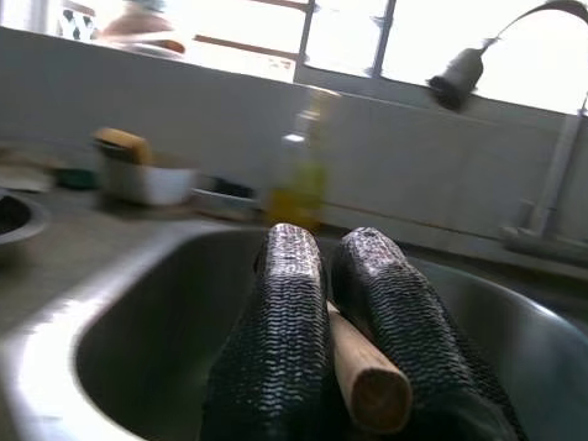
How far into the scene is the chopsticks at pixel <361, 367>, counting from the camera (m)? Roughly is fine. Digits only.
0.06
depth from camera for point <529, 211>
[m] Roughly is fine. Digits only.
0.60
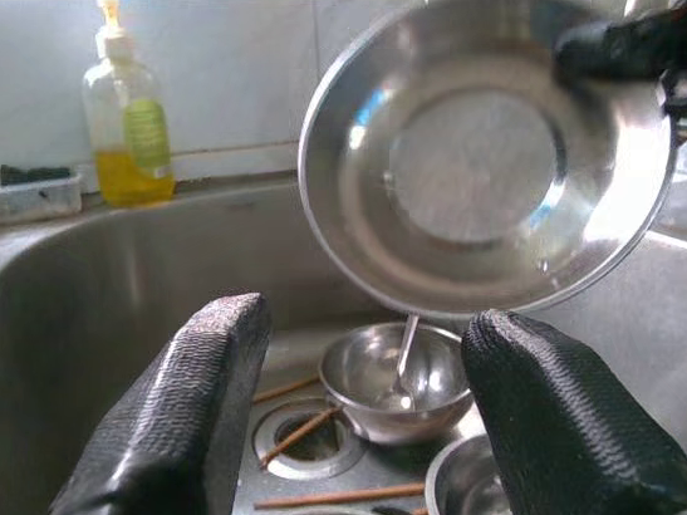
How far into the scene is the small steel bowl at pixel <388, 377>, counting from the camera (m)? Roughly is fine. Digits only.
0.49
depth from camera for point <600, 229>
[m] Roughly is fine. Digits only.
0.26
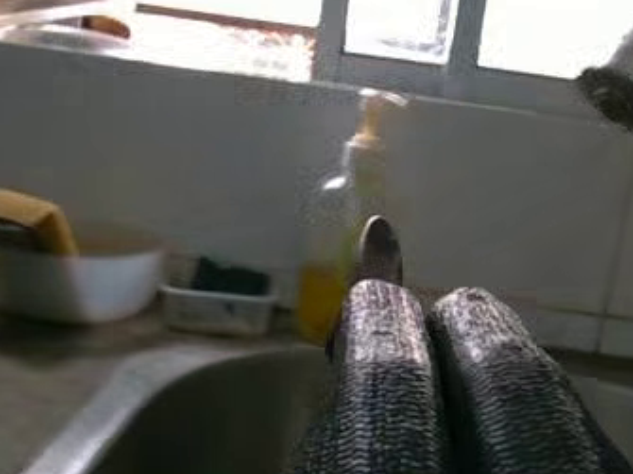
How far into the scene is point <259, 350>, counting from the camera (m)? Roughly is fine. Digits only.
0.54
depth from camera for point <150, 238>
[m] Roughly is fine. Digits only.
0.61
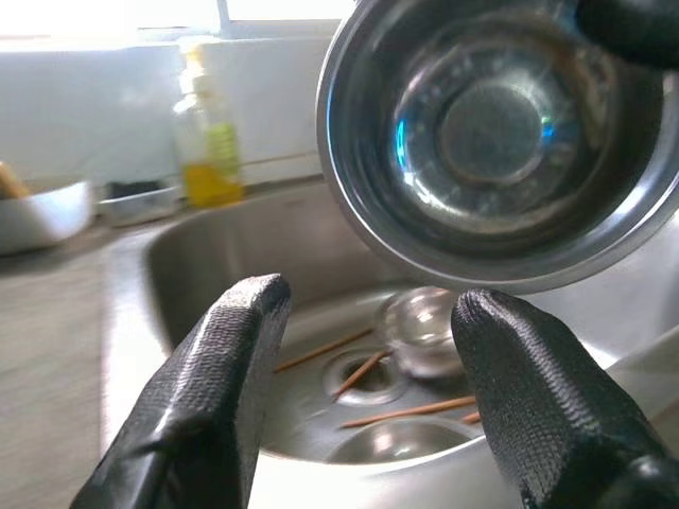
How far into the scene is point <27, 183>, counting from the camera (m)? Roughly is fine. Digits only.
0.47
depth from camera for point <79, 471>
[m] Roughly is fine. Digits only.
0.16
